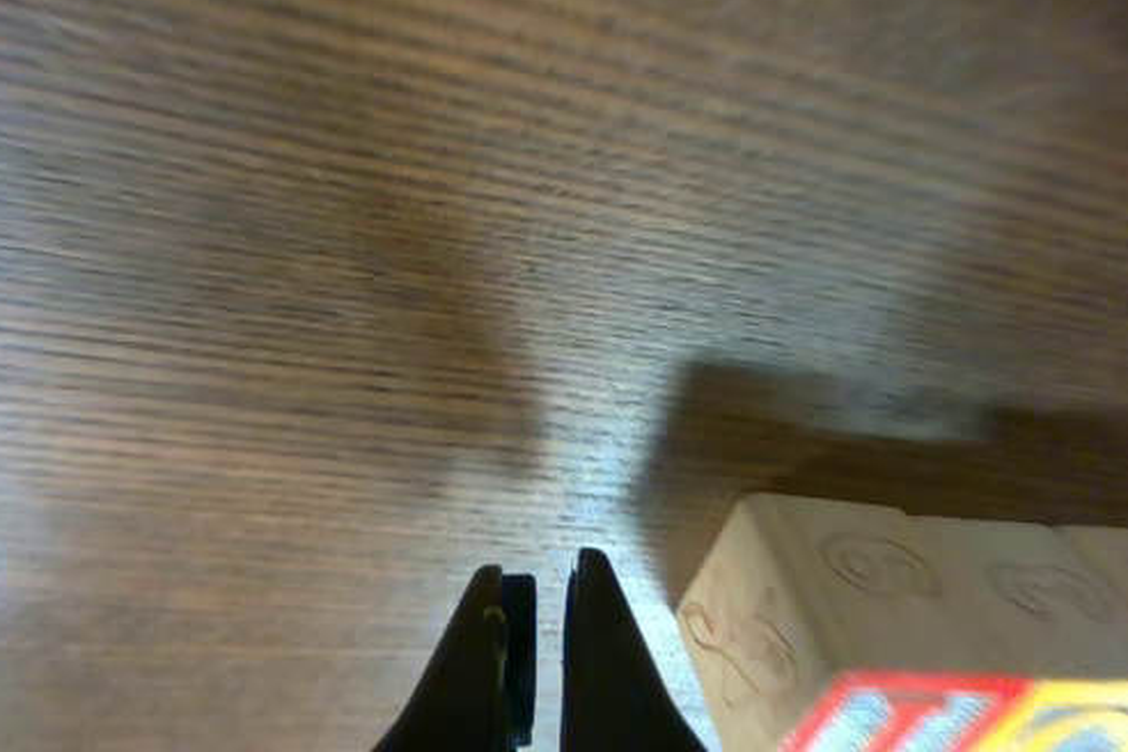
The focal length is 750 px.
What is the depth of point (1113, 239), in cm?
9.7
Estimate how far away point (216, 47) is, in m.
0.07
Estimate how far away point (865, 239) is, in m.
0.09
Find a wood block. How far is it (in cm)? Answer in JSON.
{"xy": [812, 599], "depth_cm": 9.5}
